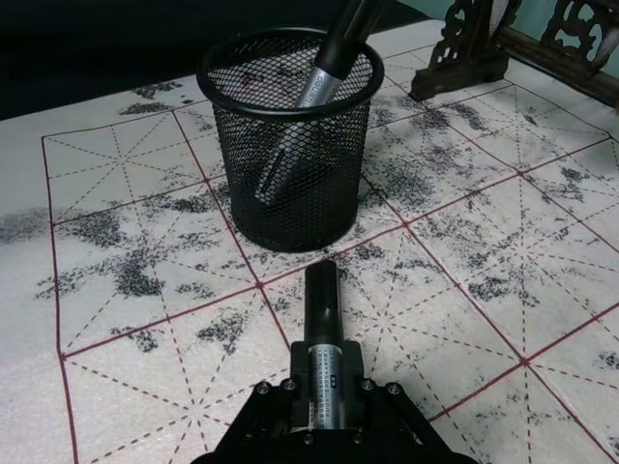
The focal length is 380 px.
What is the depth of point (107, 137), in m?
0.300
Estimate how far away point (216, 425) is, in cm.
16.6
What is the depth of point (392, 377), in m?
0.179
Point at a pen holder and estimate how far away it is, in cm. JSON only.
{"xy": [293, 159], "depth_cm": 17.6}
